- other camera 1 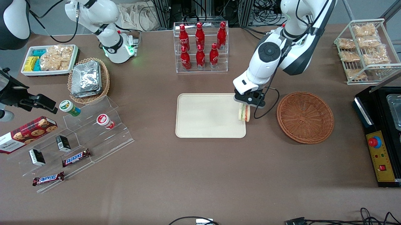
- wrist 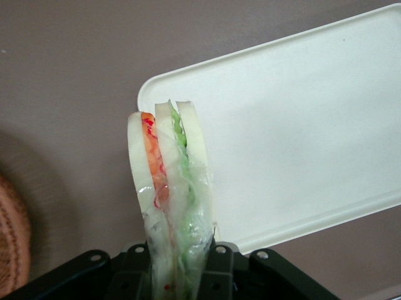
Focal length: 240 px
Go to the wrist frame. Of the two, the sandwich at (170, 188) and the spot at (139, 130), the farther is the spot at (139, 130).
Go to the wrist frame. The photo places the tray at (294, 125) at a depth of thirty-three centimetres.
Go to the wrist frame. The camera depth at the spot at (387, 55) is thirty-two centimetres.
